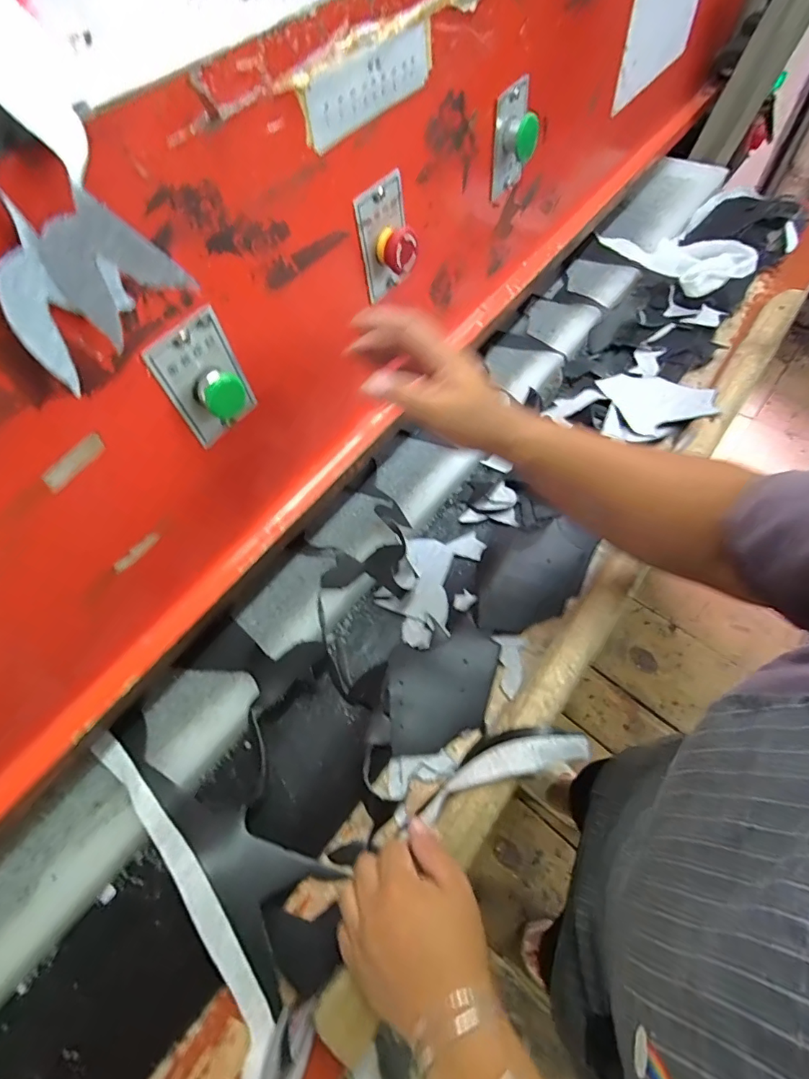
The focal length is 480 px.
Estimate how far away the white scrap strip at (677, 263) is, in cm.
72.3
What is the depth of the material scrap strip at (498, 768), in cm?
39.9
